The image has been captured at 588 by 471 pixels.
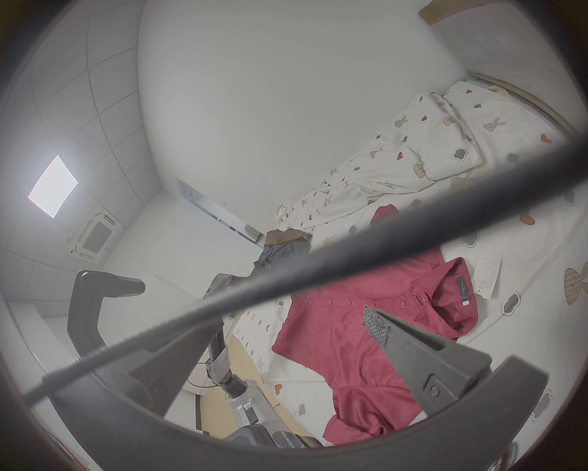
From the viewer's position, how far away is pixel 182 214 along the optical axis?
2.859 m

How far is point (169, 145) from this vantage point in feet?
5.249

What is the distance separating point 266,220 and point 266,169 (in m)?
0.890

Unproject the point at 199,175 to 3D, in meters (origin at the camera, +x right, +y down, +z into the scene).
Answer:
(-1.304, -0.829, 1.922)

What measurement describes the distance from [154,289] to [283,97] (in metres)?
3.227

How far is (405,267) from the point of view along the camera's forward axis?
321 mm

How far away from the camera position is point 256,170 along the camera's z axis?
1530 mm

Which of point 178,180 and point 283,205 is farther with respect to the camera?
point 178,180

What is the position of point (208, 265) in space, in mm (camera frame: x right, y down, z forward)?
(-1647, 576, 2805)

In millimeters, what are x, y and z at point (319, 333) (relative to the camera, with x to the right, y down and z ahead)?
(86, 324, 473)

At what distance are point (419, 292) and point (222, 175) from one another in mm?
2064

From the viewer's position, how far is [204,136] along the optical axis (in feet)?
4.421

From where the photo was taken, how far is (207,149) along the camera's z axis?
1.488 metres

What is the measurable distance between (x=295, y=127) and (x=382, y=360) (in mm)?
1318

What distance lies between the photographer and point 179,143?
1536 millimetres

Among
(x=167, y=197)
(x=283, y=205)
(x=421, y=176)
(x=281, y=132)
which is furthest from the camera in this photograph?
(x=167, y=197)

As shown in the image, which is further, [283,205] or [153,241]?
[153,241]

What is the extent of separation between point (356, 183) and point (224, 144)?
1371 millimetres

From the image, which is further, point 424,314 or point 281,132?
point 281,132

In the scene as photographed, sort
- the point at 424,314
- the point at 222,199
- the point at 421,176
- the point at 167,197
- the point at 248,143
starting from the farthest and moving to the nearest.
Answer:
the point at 167,197, the point at 222,199, the point at 248,143, the point at 421,176, the point at 424,314

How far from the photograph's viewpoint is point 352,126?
2.892 feet

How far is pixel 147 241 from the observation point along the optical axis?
2.347m

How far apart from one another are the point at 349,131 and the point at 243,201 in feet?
5.162
